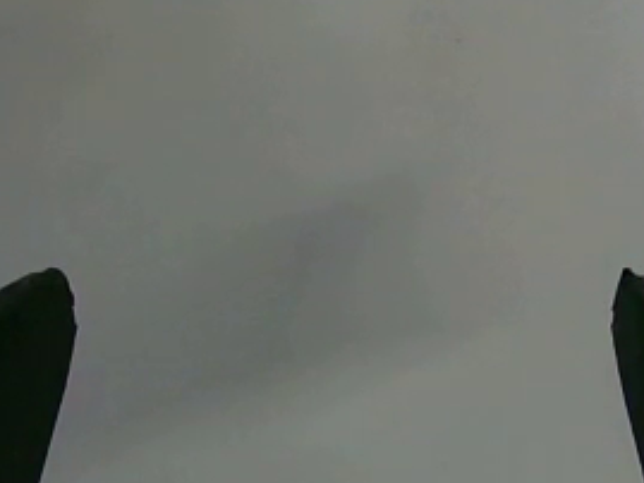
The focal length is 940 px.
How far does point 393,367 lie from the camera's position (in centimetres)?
26.4

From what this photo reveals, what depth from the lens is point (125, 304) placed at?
0.845 ft

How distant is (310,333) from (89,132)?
7.9 cm

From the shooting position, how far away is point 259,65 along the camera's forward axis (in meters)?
0.226

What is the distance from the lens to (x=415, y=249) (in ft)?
0.810

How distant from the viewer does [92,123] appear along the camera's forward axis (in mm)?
234

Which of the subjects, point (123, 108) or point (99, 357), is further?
point (99, 357)

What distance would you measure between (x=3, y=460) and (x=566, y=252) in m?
0.161

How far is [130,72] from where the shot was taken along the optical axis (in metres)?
0.227

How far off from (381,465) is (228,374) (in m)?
0.054

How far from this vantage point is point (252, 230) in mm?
246

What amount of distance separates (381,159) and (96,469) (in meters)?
0.128

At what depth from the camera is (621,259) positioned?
0.808 feet

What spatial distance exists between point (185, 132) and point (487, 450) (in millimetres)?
127

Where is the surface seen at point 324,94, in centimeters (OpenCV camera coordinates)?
(0.1, -3.6, 22.9)

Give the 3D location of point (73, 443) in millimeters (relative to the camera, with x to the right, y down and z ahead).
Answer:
(-71, 58, 279)

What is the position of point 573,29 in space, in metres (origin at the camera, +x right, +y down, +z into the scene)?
(0.060, -0.051, 0.219)

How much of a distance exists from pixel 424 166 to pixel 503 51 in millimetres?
35

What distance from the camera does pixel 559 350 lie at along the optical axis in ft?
0.851
